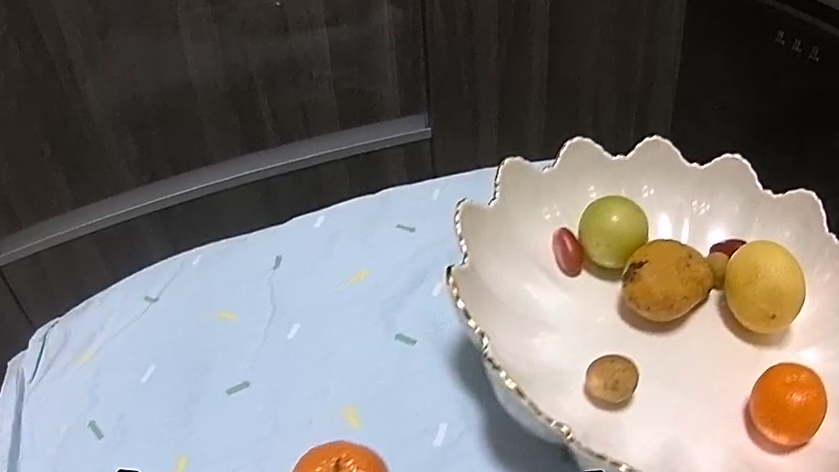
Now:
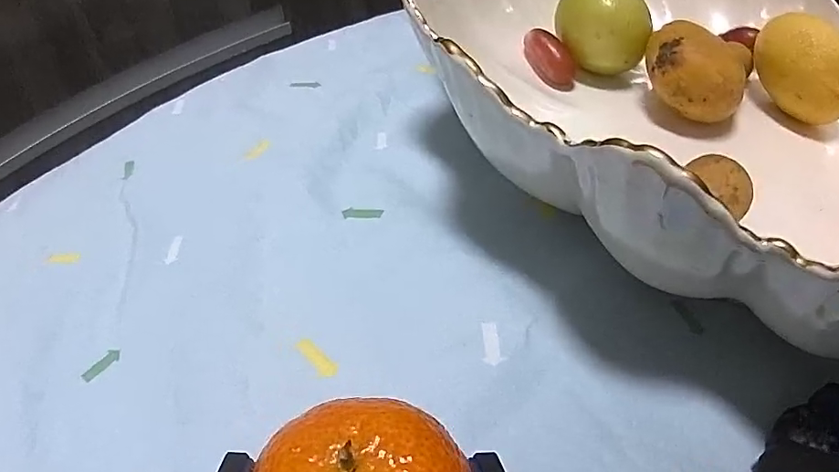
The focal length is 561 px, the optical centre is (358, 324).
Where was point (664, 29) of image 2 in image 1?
[646, 247]
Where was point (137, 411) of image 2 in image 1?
[252, 418]
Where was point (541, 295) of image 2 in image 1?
[480, 416]
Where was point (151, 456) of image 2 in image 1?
[253, 442]
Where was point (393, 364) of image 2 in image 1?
[386, 431]
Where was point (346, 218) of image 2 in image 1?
[395, 340]
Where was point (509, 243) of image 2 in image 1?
[479, 380]
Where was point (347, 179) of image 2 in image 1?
[405, 313]
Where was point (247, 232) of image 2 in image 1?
[338, 333]
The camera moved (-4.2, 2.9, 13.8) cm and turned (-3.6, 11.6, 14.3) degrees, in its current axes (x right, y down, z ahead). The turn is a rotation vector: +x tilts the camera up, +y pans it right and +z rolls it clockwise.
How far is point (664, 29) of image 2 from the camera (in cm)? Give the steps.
Same point in image 1: (646, 247)
Lens distortion: too large to triangulate
Depth ~ 18.9 cm
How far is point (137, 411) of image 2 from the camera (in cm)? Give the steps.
Same point in image 1: (252, 418)
Lens distortion: too large to triangulate
Depth ~ 15.3 cm
